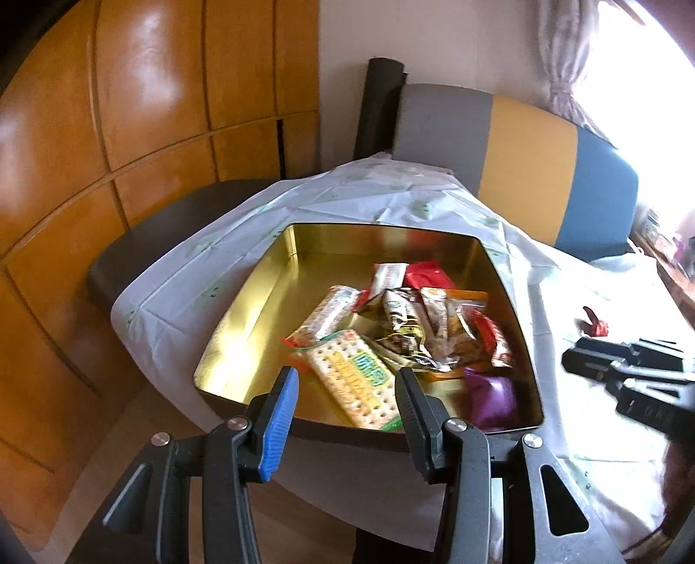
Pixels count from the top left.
Next: the point at 382,499 or the point at 545,324, which is closer to the camera?

the point at 382,499

Give me the difference in range between the point at 384,254 and the point at 530,399, the first being farther.

8.4 inches

how far is the point at 291,460 from the point at 382,499 in real life

3.2 inches

Determine whether the point at 483,335 is positioned farther from the camera than the point at 246,111. True or false?

false

how far away is the point at 291,460 from the camera in this shot

7.6 inches

how far is the point at 384,254 from the point at 530,399 in real life

10.9 inches

